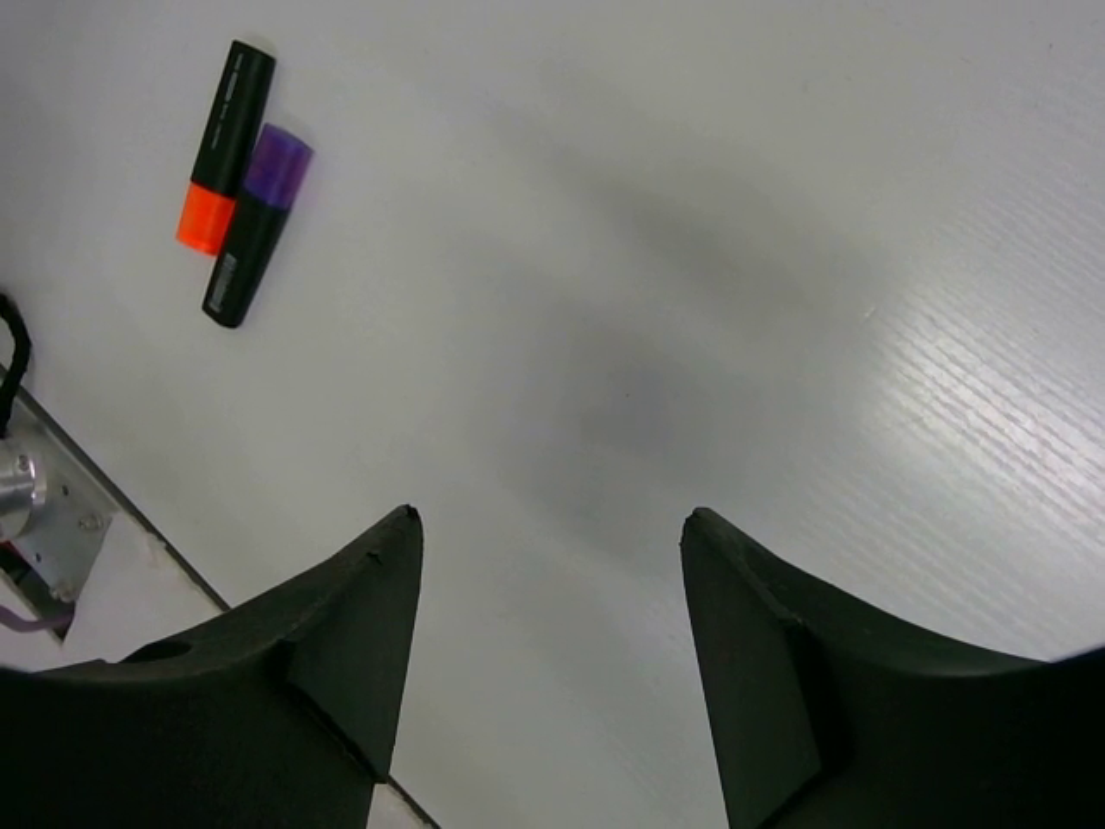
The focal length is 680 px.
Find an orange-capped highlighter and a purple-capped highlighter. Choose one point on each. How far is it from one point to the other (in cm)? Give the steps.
Orange-capped highlighter: pixel (247, 73), depth ≈ 32.9 cm
Purple-capped highlighter: pixel (282, 156), depth ≈ 32.6 cm
Offset in the image plane ≈ 4.6 cm
Depth offset = 32.9 - 32.6 = 0.3 cm
Straight-line distance = √(offset in the image plane² + depth offset²) = √(4.6² + 0.3²) = 4.6 cm
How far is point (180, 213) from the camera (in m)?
0.371
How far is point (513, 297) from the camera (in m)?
0.304
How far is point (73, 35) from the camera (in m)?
0.383
